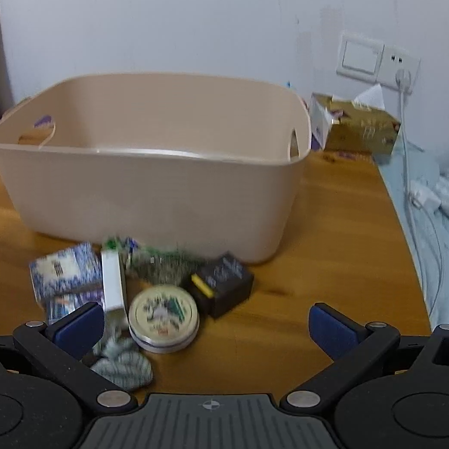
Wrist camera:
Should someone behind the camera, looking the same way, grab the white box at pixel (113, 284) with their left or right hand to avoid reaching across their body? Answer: left
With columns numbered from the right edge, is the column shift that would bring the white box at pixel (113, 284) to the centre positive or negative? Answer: negative
